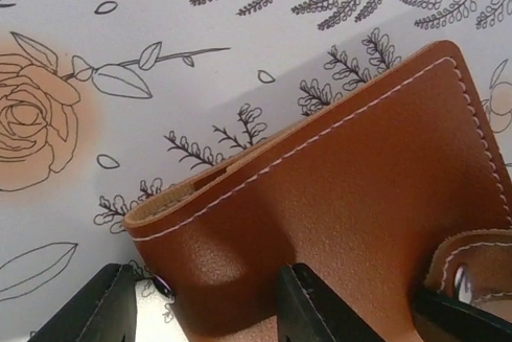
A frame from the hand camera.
The gripper, to aim squarely at the brown leather card holder at pixel (370, 196), must move in the image up.
The lateral shift required before the jaws line up with the brown leather card holder at pixel (370, 196) is 35 millimetres right.
The remaining forward travel before the fingers are even with the brown leather card holder at pixel (370, 196) is 9 millimetres.
